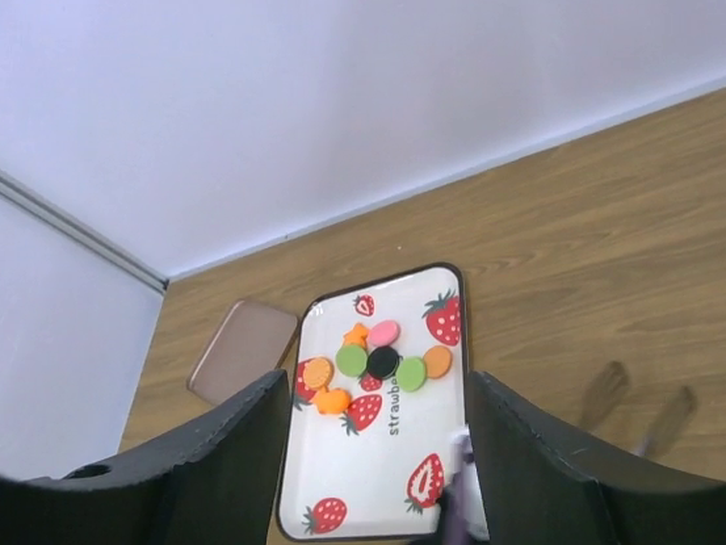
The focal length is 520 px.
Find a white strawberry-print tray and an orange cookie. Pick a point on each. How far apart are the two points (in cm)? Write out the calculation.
White strawberry-print tray: at (366, 469), depth: about 62.8 cm
Orange cookie: at (437, 357), depth: about 63.9 cm
Difference in the image plane: about 16.1 cm
Depth difference = 63.9 - 62.8 = 1.1 cm
Distance = sqrt(difference in the image plane^2 + depth difference^2) = sqrt(16.1^2 + 1.1^2) = 16.1 cm
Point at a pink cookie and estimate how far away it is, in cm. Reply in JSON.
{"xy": [385, 334], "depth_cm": 69.5}
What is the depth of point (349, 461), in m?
0.645
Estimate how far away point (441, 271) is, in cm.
70.6
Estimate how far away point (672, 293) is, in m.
0.544
